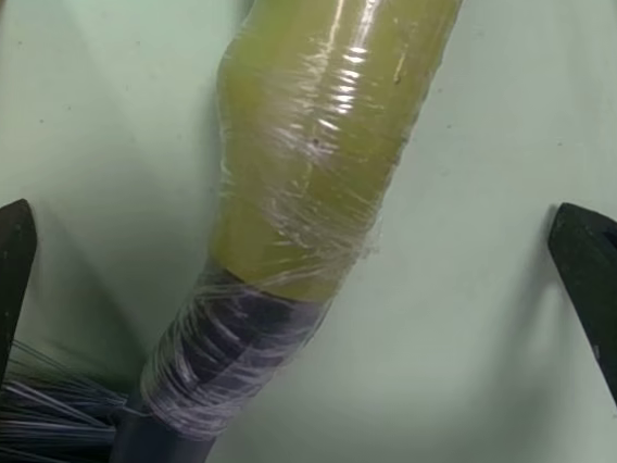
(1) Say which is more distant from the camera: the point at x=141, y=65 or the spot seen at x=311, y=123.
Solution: The point at x=141, y=65
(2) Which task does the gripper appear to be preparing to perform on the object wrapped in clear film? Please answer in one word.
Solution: Grasping
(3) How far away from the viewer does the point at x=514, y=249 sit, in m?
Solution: Around 0.135 meters
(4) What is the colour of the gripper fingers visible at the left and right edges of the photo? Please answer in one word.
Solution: Black
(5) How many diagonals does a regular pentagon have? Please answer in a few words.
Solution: Five diagonals
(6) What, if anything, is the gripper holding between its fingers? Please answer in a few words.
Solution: Nothing; the fingers are open
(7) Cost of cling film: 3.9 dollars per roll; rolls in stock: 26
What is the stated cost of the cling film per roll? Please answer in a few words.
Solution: 3.9 dollars per roll
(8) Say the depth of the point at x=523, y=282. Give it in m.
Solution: Around 0.137 meters
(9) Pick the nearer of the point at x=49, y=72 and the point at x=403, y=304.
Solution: The point at x=49, y=72
